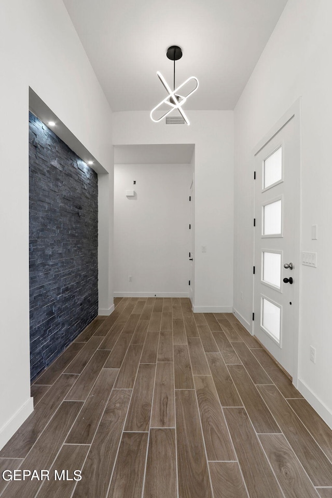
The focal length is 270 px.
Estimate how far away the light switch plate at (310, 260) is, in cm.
192.7
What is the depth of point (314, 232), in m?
1.862
